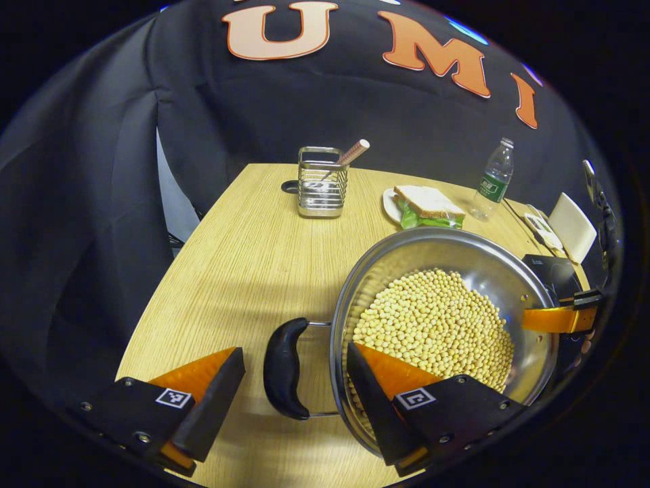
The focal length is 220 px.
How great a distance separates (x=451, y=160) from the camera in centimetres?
56.2

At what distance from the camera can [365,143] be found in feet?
0.81

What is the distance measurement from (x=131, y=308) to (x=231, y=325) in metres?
0.52

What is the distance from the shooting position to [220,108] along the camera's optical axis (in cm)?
47.1

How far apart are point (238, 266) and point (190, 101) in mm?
605

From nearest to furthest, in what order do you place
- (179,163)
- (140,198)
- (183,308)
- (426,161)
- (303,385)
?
(303,385) → (183,308) → (140,198) → (179,163) → (426,161)

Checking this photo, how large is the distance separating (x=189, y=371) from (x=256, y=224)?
26.7 cm

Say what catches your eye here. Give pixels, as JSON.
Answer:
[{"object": "black loop handle", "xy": [282, 369]}]

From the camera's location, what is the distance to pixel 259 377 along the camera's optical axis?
0.15 m

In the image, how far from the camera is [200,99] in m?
0.43

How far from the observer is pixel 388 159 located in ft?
1.96

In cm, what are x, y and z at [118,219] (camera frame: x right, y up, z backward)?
(-50.3, 7.2, -34.5)

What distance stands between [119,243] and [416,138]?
2.922 feet

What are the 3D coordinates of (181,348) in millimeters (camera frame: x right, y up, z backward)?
(-135, -118, -152)

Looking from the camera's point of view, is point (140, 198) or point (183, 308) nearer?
point (183, 308)

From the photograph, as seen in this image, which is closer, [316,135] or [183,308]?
[183,308]

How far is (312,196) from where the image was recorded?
0.33 metres

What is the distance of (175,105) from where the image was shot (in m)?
0.38
